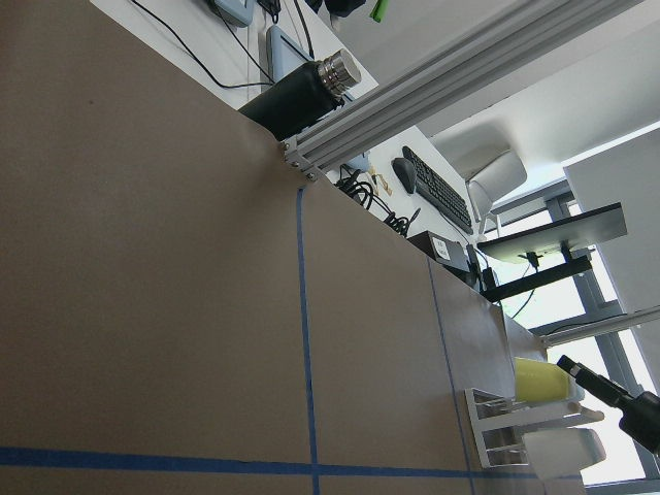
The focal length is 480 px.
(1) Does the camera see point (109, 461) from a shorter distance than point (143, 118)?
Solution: Yes
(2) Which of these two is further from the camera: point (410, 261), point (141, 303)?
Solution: point (410, 261)
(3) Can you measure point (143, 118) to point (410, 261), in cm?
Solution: 54.5
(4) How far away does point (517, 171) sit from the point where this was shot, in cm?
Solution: 261.4
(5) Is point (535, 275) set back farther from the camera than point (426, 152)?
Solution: No
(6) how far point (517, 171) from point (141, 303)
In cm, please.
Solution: 256.2
